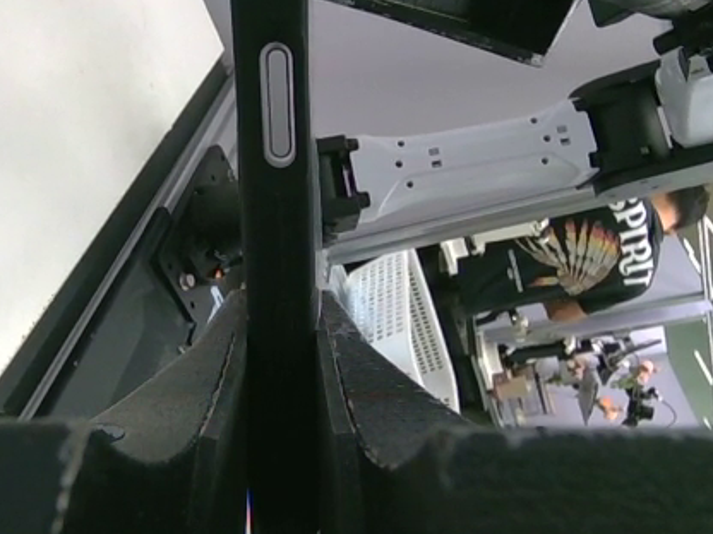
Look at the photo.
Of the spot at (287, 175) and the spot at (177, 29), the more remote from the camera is the spot at (177, 29).
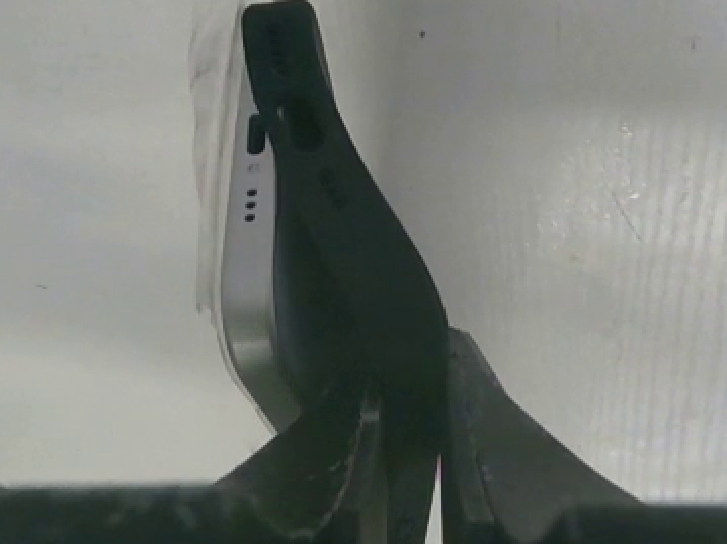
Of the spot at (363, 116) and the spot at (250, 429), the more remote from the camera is the spot at (250, 429).
